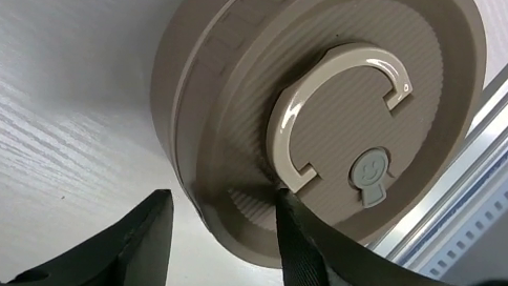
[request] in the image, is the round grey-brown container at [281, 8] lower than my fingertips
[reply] no
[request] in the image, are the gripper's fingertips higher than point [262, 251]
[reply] yes
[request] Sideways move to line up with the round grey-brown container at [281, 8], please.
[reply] 15 mm right
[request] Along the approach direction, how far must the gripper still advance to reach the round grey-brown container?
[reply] approximately 9 mm
